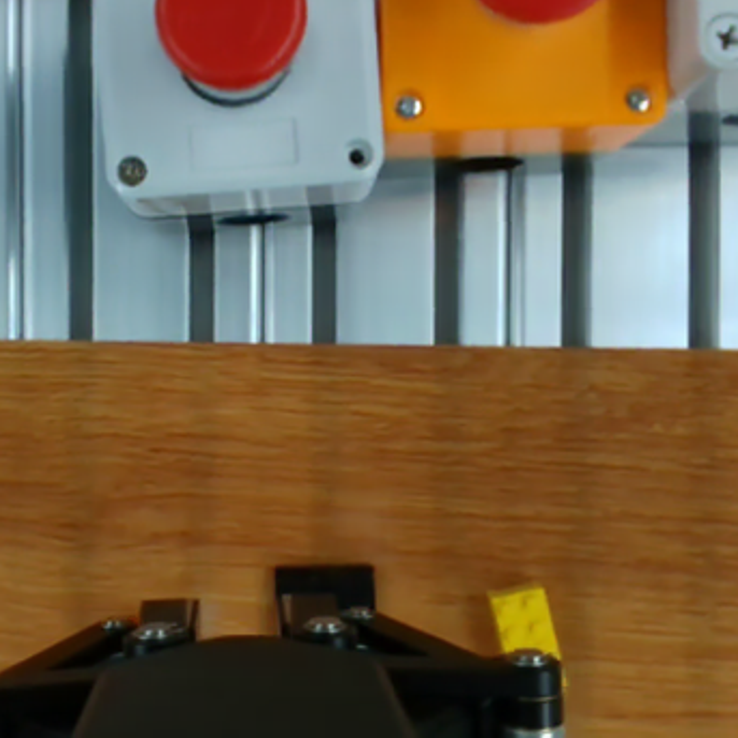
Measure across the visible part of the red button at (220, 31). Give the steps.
Actual size ≈ 3.3 cm
Endpoints: (158, 31), (304, 31)
Size in pixels = 304 - 158 = 146 px
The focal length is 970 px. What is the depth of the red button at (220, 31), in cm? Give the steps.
Distance from the camera = focal length · actual size / size in pixels = 970 · 3.3 / 146 = 21.9 cm
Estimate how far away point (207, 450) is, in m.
0.32
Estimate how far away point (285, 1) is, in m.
0.22
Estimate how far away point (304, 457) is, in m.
0.32
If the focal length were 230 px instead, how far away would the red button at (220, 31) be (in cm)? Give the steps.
Distance from the camera = focal length · actual size / size in pixels = 230 · 3.3 / 146 = 5.2 cm
